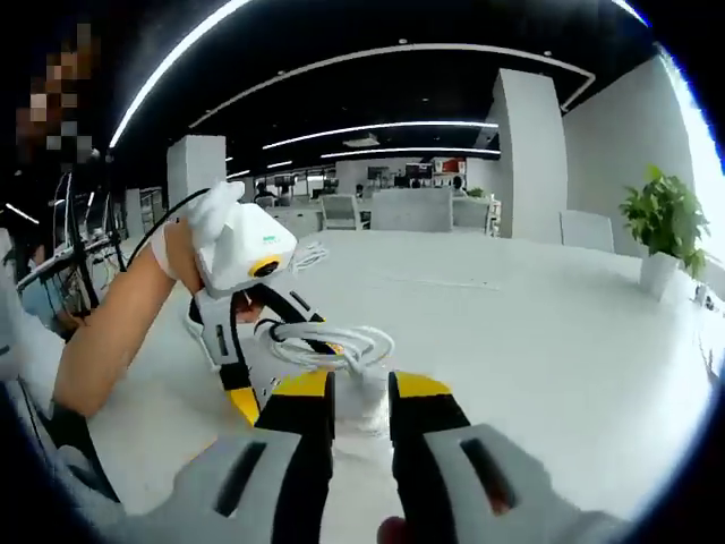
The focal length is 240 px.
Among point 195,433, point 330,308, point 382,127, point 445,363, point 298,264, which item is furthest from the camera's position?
point 382,127

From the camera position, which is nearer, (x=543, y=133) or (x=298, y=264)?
(x=298, y=264)

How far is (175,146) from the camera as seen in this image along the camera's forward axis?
324.4 cm

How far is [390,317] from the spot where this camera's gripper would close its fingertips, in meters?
0.23

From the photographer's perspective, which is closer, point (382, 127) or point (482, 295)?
point (482, 295)

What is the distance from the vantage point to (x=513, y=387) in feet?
0.62

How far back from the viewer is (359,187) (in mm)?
4727

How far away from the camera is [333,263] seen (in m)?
0.63

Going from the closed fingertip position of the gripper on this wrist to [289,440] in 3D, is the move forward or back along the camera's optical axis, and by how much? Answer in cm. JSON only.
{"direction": "back", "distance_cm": 7.4}

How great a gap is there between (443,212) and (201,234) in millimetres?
1222

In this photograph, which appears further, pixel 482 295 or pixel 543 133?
pixel 543 133

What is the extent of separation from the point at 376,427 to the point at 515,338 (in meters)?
0.23

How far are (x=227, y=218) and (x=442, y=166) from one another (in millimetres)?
5294

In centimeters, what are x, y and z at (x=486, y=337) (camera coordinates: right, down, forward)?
(16.8, 9.2, 28.1)

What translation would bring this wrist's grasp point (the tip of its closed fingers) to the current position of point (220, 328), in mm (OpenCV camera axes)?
(-124, -8, 34)

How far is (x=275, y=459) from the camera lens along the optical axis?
0.04 metres

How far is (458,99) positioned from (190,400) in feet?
14.42

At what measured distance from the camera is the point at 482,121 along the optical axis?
3586mm

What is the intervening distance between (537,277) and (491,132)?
17.146 ft

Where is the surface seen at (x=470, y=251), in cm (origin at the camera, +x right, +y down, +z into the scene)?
(34.7, -5.8, 70.4)

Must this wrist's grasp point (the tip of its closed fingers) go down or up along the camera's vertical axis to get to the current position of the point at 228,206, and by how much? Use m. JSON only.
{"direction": "up", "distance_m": 0.099}

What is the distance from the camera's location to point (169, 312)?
36.4 cm

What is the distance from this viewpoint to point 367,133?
4444 millimetres

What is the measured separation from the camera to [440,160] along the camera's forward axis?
456.8cm

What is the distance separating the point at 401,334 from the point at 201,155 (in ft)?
16.64

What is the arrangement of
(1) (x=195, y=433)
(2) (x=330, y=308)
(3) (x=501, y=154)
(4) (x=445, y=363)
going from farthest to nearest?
(3) (x=501, y=154) → (2) (x=330, y=308) → (4) (x=445, y=363) → (1) (x=195, y=433)

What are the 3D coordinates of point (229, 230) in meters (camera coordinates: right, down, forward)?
(-0.090, -0.026, 0.144)
